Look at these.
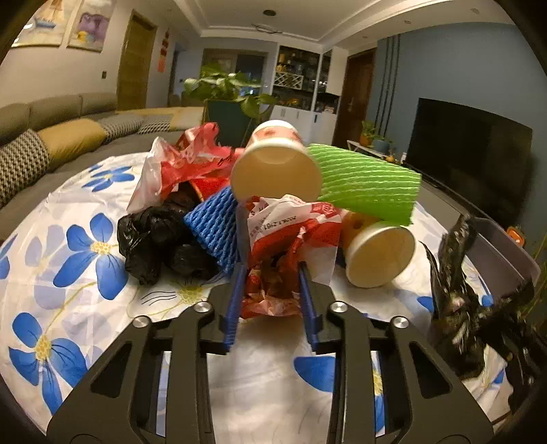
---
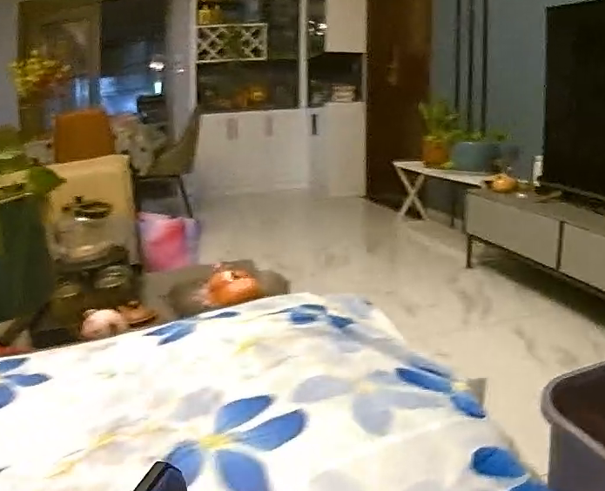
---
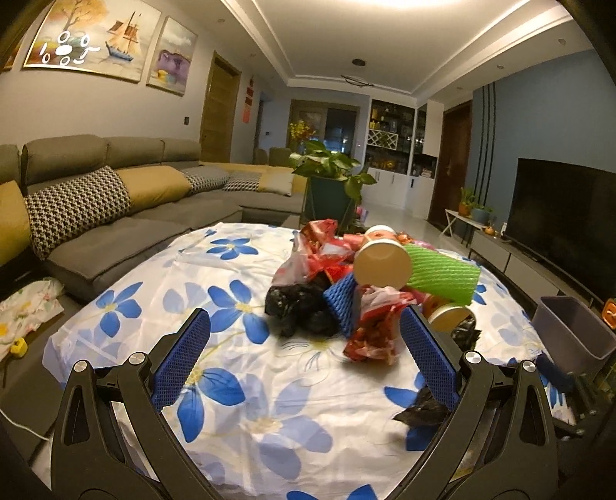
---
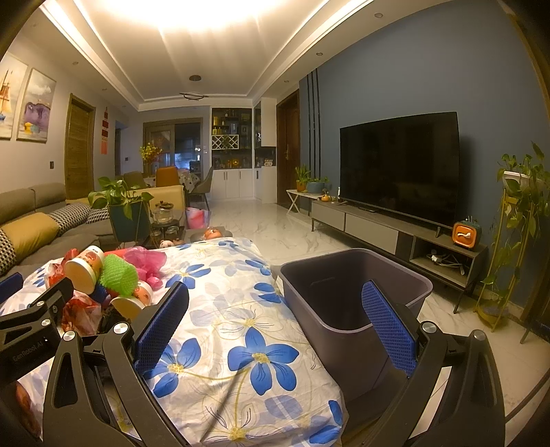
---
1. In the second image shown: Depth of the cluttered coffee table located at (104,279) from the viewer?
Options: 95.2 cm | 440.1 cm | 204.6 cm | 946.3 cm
95.2 cm
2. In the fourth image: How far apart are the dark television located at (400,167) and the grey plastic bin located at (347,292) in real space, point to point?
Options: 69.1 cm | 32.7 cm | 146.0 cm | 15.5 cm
146.0 cm
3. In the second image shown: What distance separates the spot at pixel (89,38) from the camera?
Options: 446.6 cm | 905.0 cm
446.6 cm
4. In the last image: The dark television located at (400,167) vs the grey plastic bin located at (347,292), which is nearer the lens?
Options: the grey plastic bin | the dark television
the grey plastic bin
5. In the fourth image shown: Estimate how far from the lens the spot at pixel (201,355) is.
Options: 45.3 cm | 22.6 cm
22.6 cm
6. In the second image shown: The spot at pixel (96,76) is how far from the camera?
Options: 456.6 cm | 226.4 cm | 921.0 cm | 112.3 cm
456.6 cm
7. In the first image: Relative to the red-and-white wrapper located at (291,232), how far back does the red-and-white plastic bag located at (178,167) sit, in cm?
3.0 cm
